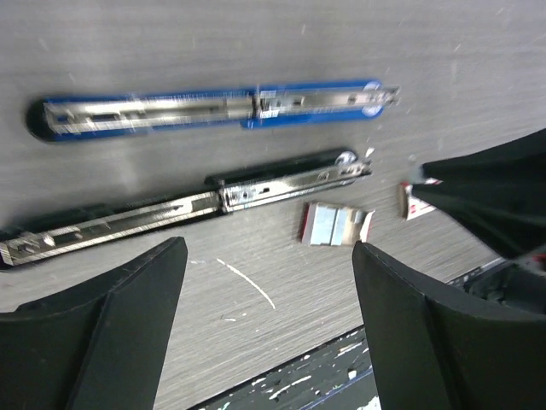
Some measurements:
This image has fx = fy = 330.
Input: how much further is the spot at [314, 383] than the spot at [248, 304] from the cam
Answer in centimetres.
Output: 5.5 cm
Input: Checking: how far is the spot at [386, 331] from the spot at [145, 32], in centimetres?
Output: 23.1 cm
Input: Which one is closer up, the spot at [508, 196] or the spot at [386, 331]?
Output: the spot at [386, 331]
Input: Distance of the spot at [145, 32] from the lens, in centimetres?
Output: 22.3 cm
